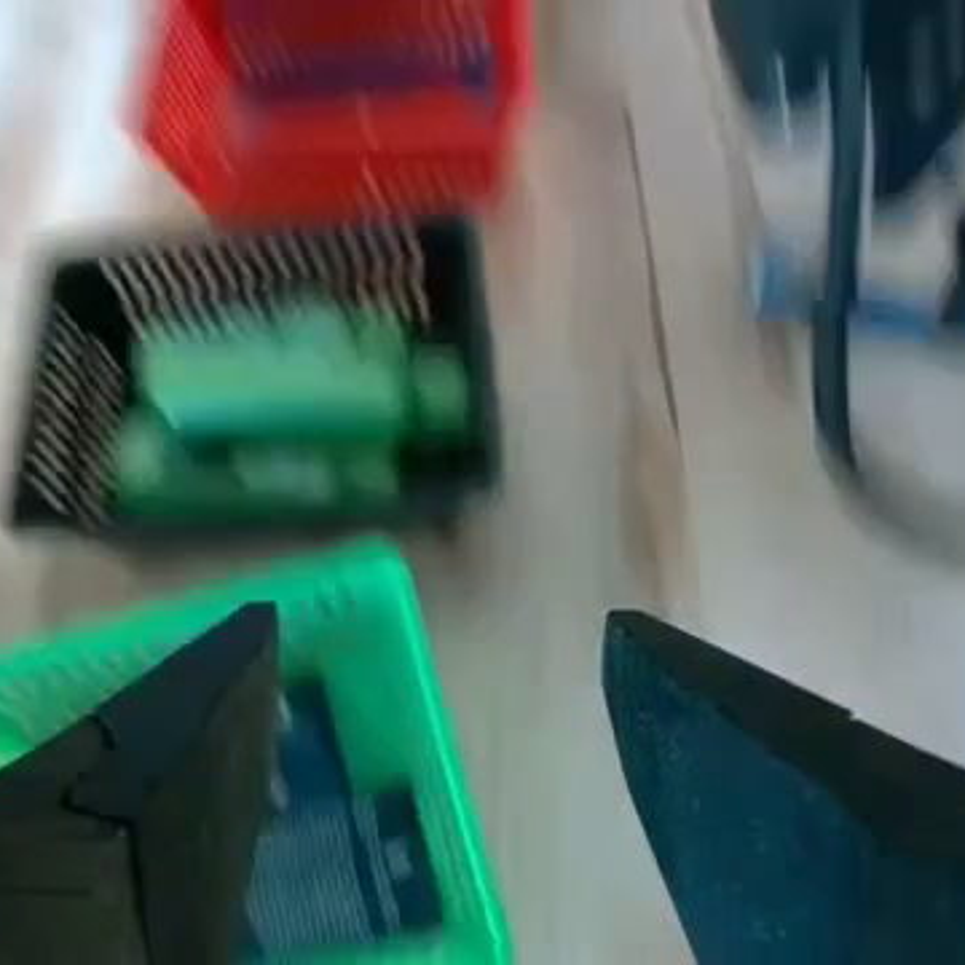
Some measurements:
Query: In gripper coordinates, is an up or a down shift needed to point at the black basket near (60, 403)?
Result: It's down in the gripper's frame.
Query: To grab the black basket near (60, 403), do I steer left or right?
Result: Pretty sure it's left.
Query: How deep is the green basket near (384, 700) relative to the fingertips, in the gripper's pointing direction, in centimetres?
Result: 13.9 cm in the pointing direction.
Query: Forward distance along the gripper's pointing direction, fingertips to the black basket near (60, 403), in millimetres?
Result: Close to 203 mm.
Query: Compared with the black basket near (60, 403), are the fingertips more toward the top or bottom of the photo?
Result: The fingertips are closer to the bottom edge than the black basket near (60, 403).
